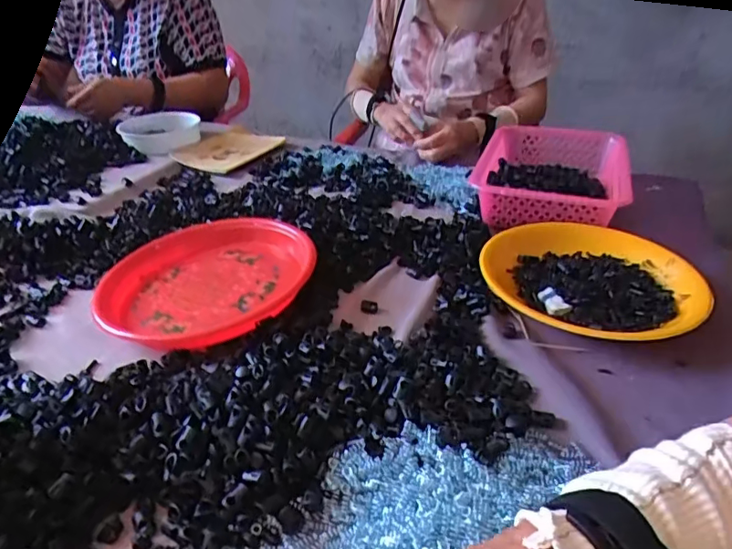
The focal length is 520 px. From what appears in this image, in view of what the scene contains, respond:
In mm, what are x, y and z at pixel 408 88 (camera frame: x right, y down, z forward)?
(95, -417, 1164)

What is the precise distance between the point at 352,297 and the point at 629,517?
0.41 meters

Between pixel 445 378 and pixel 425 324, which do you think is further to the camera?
pixel 425 324

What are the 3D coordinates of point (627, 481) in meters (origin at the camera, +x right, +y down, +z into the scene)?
(0.136, 0.108, 0.271)

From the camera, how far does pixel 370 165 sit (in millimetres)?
967

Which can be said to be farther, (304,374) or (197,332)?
(197,332)

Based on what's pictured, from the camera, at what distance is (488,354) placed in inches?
20.88

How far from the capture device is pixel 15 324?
598 millimetres

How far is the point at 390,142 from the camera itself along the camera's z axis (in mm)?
1121

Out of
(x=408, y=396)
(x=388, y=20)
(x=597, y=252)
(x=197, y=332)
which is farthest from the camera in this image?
(x=388, y=20)

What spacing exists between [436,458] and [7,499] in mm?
310

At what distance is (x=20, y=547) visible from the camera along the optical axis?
0.35 meters

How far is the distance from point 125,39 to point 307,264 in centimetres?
99.2

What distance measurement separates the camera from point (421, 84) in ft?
3.72

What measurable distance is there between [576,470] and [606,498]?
0.17m

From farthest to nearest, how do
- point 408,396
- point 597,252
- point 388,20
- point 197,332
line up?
point 388,20, point 597,252, point 197,332, point 408,396

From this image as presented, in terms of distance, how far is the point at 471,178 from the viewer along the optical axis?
0.91 meters

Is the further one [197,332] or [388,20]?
[388,20]

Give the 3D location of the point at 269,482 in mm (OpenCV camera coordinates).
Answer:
(-72, 156, 391)

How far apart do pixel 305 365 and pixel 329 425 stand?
0.08m

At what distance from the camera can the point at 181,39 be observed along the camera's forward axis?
1253mm

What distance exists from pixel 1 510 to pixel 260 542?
179 mm

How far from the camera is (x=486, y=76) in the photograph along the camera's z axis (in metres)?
1.09
